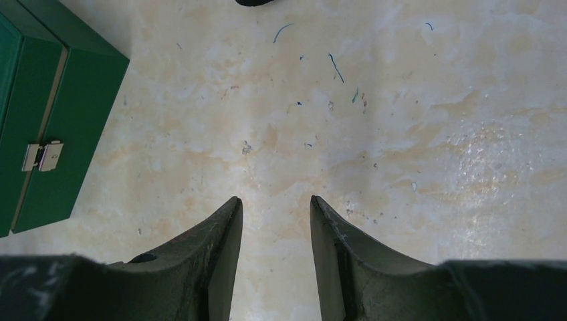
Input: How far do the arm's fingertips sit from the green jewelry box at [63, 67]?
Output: 9.4 inches.
